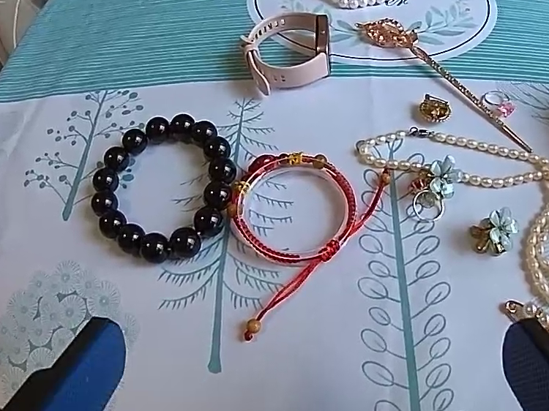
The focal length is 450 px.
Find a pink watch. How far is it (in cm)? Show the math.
Pixel: (269, 77)
Edges: (246, 61), (328, 41)
Apparent span = sqrt((328 - 246)**2 + (61 - 41)**2) = 84 px
Actual span ~ 5.3 cm
Distance = focal length * actual span / apparent span = 450 * 5.3 / 84 = 28.4 cm
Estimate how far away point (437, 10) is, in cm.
32.1
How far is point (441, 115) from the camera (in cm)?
25.3
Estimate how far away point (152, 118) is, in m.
0.27
